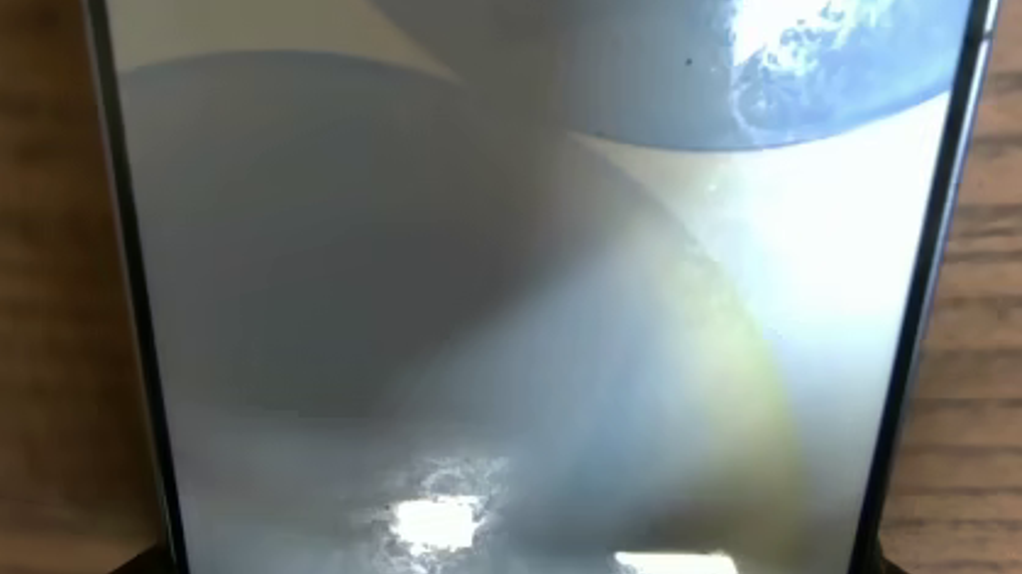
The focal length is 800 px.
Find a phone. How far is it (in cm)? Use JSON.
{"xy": [536, 118], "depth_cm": 6.3}
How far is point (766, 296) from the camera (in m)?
0.068
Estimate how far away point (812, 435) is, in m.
0.074
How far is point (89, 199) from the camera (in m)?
0.080
